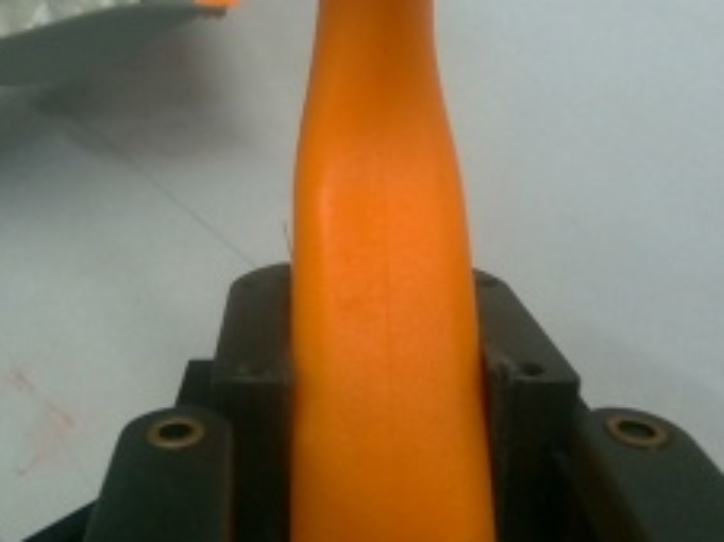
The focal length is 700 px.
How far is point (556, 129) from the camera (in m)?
0.275
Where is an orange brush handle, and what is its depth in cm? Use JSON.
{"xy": [393, 524], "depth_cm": 7.2}
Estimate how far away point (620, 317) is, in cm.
21.4
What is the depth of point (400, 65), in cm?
9.3
